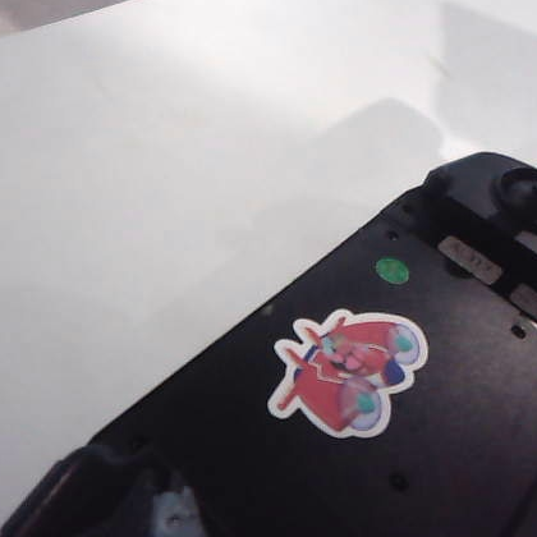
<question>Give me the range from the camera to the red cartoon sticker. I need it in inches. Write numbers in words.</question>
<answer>Six inches.</answer>
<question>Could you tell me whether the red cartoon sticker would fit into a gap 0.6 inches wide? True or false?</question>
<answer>False.</answer>
